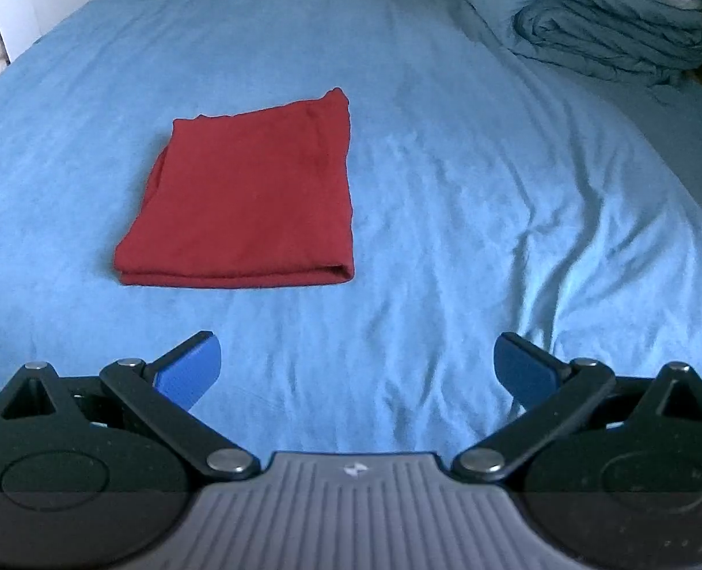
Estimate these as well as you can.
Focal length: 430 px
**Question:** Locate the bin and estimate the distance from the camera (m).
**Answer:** Not in frame.

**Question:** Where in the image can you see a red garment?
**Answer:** (249,201)

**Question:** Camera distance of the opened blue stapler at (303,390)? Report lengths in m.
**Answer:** Opened blue stapler not found.

